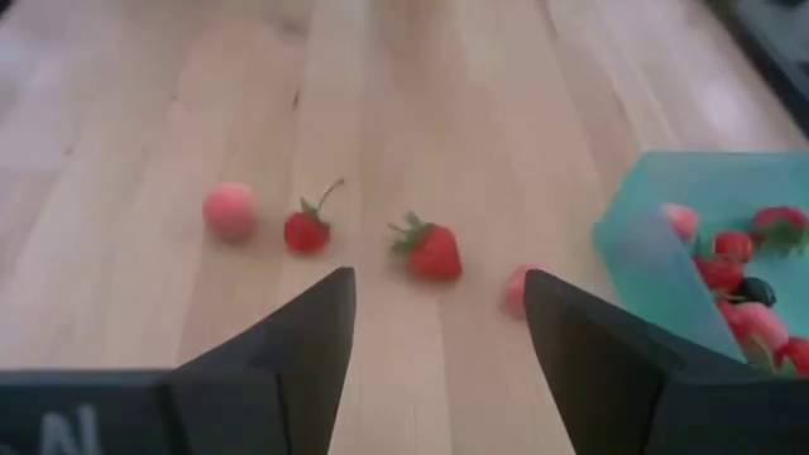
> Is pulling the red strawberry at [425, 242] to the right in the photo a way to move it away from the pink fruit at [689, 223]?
no
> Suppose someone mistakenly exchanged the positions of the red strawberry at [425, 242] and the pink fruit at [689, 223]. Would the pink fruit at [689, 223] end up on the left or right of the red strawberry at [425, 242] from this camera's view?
left
